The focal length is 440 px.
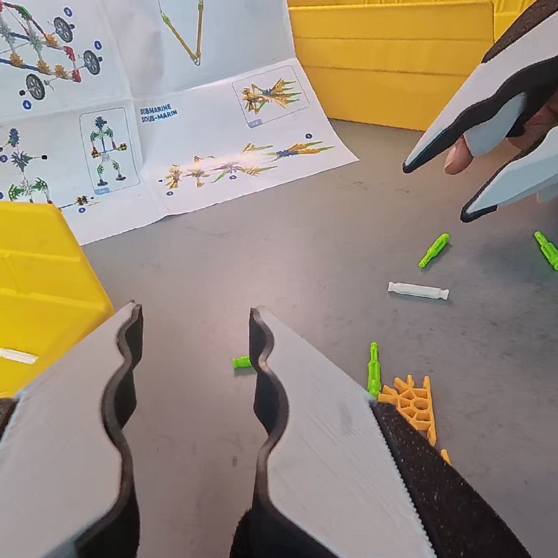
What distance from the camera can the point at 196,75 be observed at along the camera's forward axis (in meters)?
0.472

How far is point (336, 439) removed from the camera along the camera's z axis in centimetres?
8.4

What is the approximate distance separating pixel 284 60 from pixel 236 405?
397 millimetres

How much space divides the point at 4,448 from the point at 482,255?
310mm

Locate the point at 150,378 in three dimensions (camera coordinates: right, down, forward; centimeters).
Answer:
(-7.6, 6.0, 24.1)

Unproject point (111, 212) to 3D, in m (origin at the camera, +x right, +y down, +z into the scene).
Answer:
(-0.157, -0.058, 0.400)

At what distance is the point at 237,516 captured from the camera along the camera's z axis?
0.175 meters

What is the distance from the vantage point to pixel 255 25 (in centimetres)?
48.8

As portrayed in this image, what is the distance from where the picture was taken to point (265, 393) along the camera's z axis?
104mm

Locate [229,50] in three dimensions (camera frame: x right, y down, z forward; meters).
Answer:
(-0.056, -0.218, 0.482)

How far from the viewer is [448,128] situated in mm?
281

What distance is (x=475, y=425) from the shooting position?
212 mm

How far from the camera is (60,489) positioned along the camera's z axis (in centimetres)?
6.3

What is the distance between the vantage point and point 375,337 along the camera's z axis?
262 mm
